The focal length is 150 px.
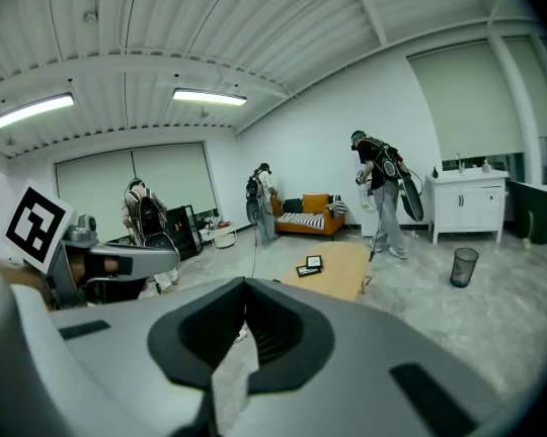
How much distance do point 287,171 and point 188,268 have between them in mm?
2769

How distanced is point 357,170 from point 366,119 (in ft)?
2.758

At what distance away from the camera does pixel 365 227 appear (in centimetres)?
229.6

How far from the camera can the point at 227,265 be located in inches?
89.99

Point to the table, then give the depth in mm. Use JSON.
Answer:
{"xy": [342, 269], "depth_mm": 975}

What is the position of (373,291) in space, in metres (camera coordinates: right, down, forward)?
(0.917, 0.665, 1.246)

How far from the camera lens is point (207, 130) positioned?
321.9 centimetres

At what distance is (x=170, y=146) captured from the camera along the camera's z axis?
279.1 centimetres

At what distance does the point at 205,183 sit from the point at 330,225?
2.979 metres

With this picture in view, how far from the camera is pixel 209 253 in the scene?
2.855 m

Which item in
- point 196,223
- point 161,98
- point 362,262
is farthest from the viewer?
point 196,223

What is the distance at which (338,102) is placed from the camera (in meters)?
2.161

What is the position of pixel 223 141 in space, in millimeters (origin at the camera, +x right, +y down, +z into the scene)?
(-1279, -2050, 3569)

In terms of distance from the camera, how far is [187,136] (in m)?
2.881

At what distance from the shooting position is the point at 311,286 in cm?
88.6

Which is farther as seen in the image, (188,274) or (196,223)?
(196,223)

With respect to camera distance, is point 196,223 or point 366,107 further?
point 196,223

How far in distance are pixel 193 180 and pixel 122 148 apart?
1772 millimetres
